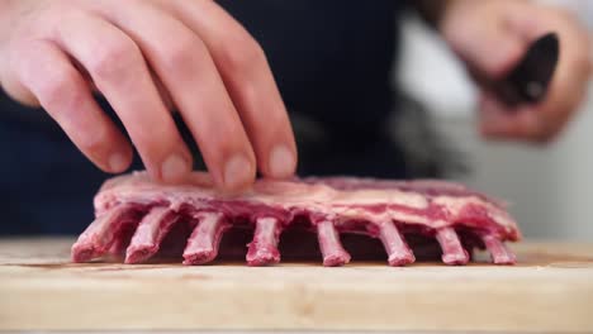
**How far off is the knife from whoever took this picture in m?**
0.73 m

**Estimate the distance from the camera to the raw meat. Answer in m.**
0.57 m

**how far away is the point at <515, 34> from the camera in this shot
Answer in m.**
0.77 m

